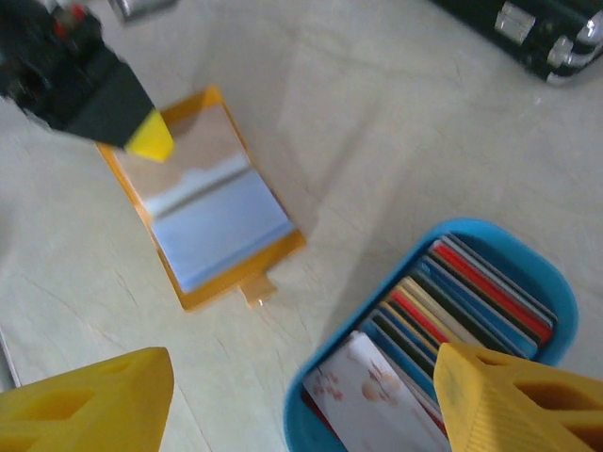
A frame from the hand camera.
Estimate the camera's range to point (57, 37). Point (57, 37) sits about 0.197 meters away.
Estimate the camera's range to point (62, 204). Point (62, 204) sits about 0.318 meters away.
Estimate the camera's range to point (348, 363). Point (348, 363) sits about 0.229 meters away.
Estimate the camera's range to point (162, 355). Point (162, 355) sits about 0.089 meters away.
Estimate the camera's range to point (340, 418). Point (340, 418) sits about 0.227 meters away.
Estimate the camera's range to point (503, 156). Point (503, 156) sits about 0.312 meters away.
